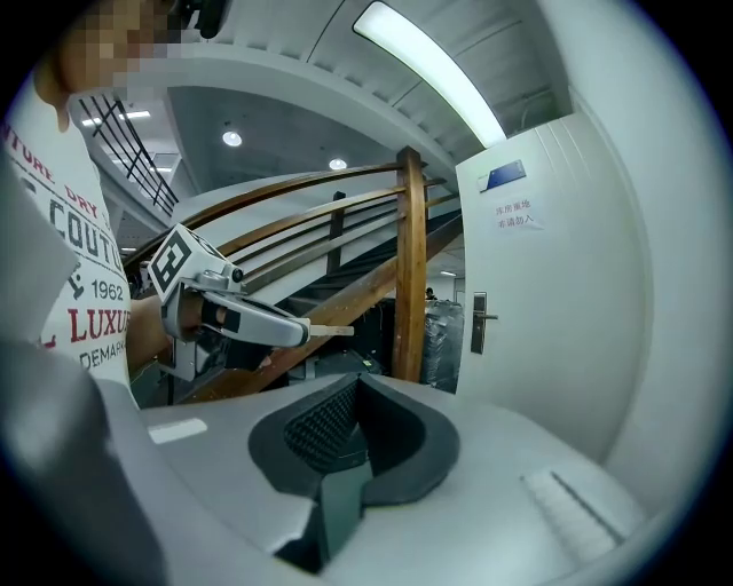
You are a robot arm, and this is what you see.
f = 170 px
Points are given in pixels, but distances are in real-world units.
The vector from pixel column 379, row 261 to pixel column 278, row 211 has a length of 153 cm.
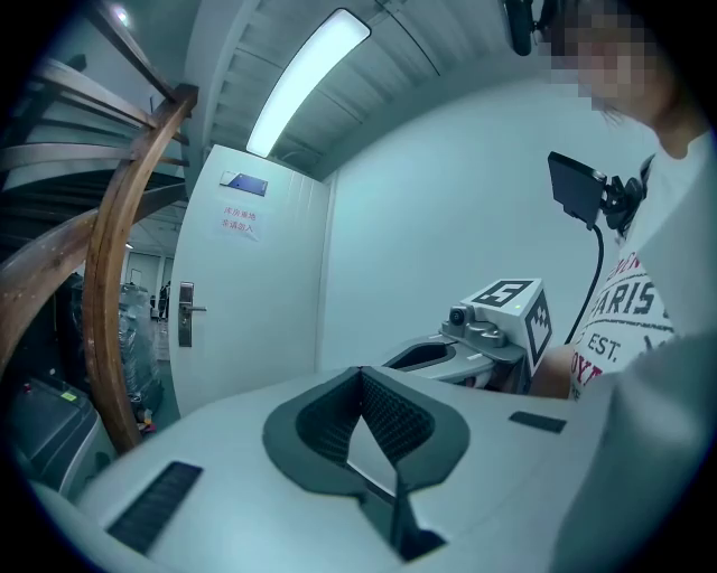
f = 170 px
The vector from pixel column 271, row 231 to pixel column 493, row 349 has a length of 115 cm.
